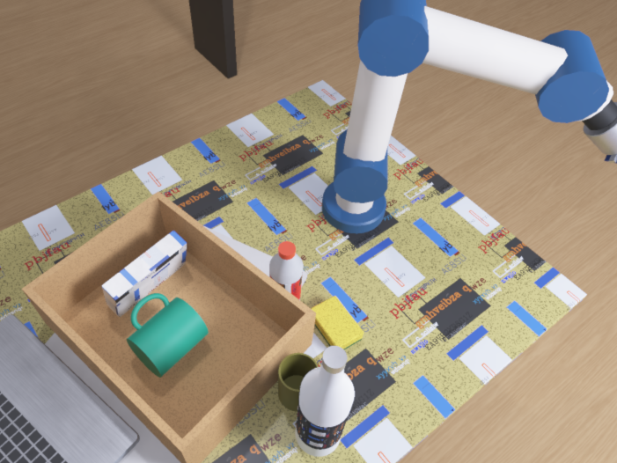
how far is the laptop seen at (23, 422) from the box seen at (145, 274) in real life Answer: 12.2 inches
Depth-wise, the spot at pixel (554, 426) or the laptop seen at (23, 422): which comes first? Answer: the laptop seen at (23, 422)
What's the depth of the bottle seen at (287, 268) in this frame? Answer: 37.3 inches
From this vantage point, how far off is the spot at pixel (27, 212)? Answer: 81.3 inches
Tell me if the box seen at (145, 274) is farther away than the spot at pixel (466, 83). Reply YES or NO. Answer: NO
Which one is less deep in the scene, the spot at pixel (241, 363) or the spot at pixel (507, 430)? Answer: the spot at pixel (241, 363)
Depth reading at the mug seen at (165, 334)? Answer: 35.9 inches
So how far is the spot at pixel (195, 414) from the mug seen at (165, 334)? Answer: 5.7 inches
